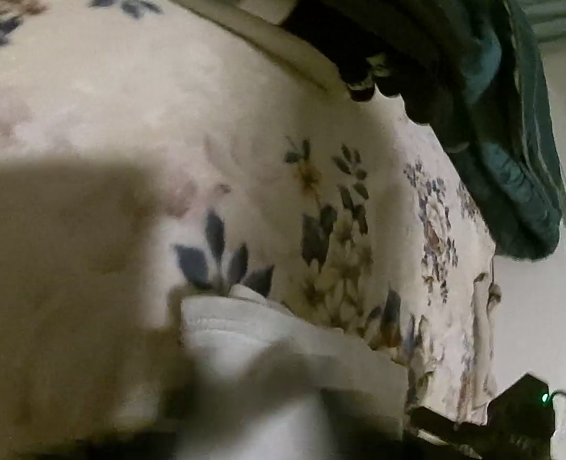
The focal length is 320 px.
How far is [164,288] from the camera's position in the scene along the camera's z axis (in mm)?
139

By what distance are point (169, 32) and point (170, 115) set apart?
0.071m

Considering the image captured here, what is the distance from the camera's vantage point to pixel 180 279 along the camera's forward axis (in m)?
0.146

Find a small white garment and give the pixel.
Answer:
(261,448)

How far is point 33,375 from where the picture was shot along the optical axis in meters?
0.087

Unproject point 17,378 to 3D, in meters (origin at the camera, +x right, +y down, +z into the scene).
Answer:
(-0.103, 0.053, 0.082)

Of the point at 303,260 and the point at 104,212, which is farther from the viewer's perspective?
the point at 303,260

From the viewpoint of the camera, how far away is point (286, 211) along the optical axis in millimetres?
210

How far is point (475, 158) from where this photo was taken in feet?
1.729

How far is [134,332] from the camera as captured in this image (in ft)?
0.406

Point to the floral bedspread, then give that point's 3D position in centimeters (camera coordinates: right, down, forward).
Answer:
(95, 133), at (-8.6, -4.9, 12.8)

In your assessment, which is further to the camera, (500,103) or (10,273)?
(500,103)

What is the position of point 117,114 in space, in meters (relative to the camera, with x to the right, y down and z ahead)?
(-0.080, -0.061, 0.138)

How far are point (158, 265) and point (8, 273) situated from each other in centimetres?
7.0

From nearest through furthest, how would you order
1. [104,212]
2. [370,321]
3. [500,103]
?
1. [104,212]
2. [370,321]
3. [500,103]

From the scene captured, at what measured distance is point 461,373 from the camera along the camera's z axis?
466 mm

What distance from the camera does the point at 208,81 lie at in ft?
0.603

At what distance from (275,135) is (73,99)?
133mm

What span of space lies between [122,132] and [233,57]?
0.111 m
